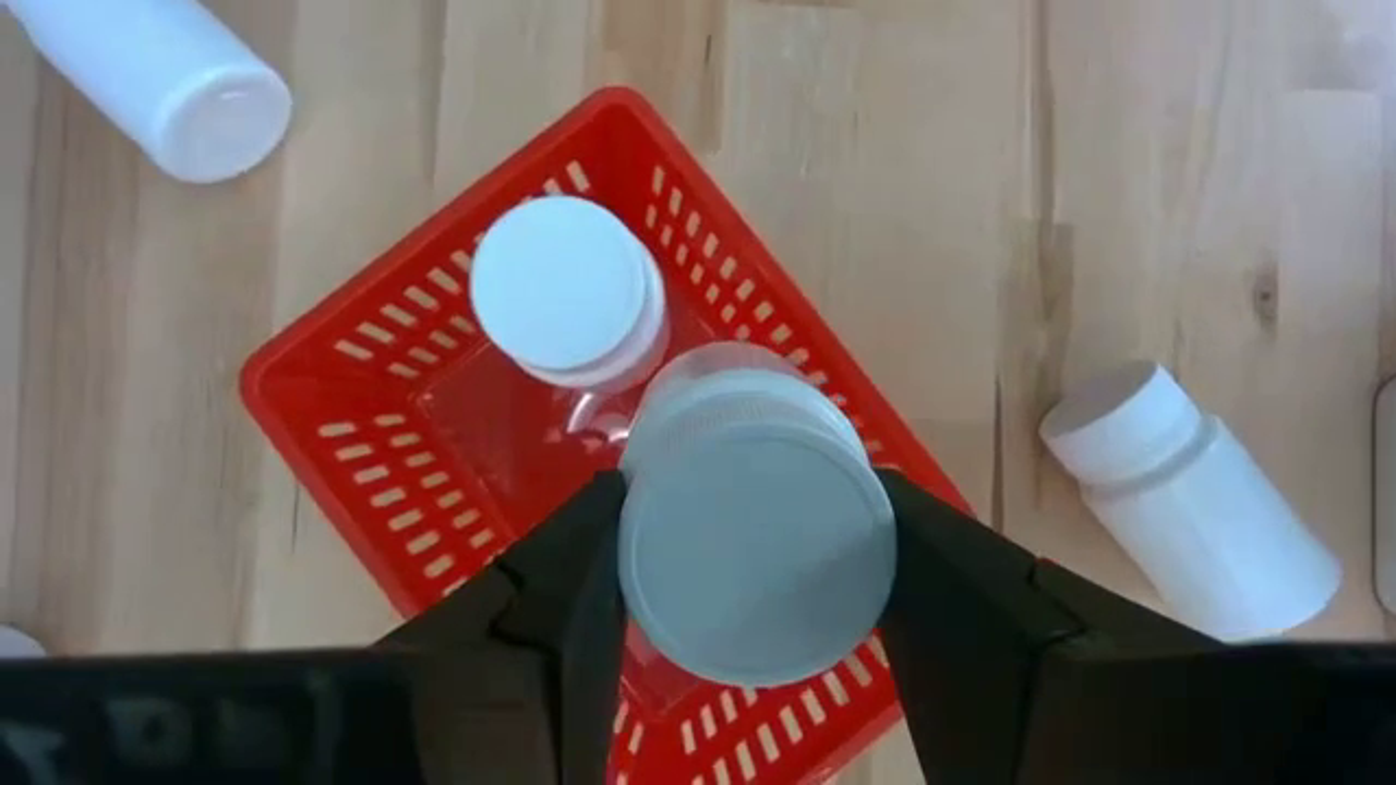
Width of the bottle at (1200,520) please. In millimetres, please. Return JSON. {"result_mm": 38}
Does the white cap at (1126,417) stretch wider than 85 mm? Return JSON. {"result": false}
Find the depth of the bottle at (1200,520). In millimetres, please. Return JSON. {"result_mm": 178}
